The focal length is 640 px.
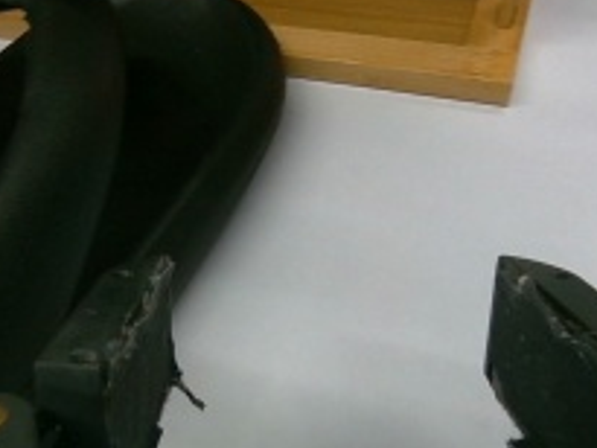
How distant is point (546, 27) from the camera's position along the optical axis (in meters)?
0.259

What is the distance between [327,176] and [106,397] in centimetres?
14.7

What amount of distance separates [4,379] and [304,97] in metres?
0.150

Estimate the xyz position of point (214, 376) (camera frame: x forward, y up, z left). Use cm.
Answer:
(16.1, -3.9, 2.2)

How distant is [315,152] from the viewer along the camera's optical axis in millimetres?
217

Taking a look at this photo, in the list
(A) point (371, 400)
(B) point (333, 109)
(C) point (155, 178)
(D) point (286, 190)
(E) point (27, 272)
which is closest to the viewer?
(E) point (27, 272)

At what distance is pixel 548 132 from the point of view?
216mm

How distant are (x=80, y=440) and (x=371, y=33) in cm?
21.8

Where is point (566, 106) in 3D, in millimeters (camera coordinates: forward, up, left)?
(225, 41, -92)

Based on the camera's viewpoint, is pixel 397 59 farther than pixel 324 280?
Yes

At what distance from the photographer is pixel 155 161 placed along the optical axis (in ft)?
0.596

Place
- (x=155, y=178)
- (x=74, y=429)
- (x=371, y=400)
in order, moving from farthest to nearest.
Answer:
(x=155, y=178) → (x=371, y=400) → (x=74, y=429)

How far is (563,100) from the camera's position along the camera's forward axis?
0.742 ft

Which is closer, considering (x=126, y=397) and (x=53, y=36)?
(x=126, y=397)

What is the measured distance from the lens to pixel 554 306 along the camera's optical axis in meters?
0.085

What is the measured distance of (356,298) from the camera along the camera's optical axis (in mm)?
175

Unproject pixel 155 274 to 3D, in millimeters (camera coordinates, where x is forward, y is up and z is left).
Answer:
(95, -8, 22)

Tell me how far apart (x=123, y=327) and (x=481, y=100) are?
0.181m

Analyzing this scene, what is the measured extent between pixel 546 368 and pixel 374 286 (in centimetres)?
9.4

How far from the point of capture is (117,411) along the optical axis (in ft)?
0.234

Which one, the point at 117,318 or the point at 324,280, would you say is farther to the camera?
the point at 324,280

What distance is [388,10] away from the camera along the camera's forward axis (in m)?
0.266

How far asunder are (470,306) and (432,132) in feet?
0.239
